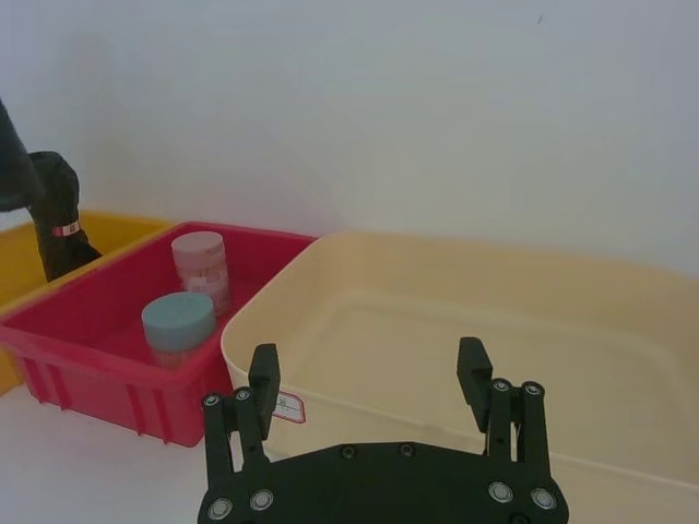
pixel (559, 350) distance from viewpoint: 40 centimetres
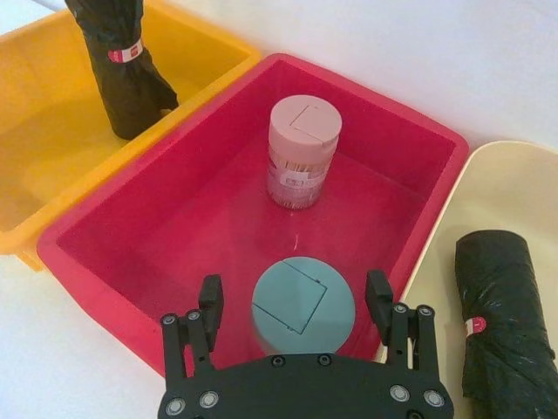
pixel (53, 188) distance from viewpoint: 28 centimetres
